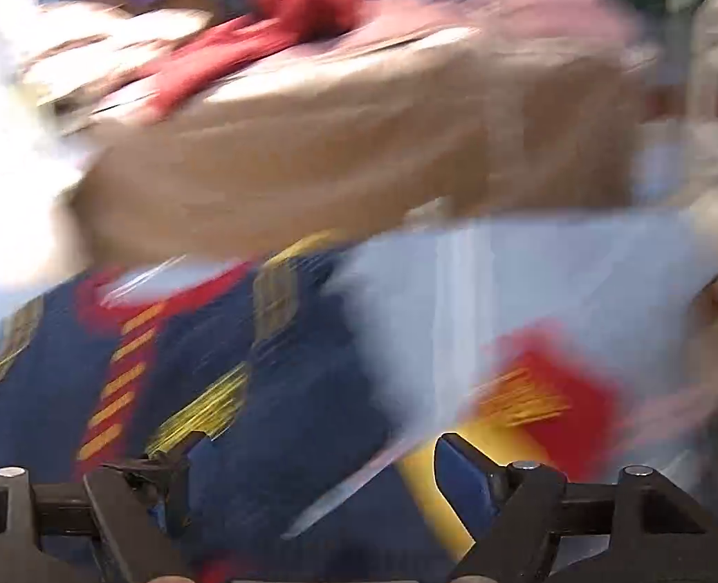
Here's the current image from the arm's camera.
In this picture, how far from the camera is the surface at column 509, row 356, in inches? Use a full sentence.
The surface at column 509, row 356 sits 10.4 inches from the camera.

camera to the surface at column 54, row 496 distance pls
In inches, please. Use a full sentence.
Looking through the camera, the surface at column 54, row 496 is about 2.9 inches away.

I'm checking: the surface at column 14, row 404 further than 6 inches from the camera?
yep

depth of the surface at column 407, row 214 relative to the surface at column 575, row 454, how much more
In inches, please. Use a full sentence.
Subtracting the depth of the surface at column 575, row 454 from that of the surface at column 407, row 214 gives 35.4 inches.

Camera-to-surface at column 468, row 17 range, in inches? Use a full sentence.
The z-distance from the camera to the surface at column 468, row 17 is 35.5 inches.

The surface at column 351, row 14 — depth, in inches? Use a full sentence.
From the lens, the surface at column 351, row 14 is about 41.3 inches away.

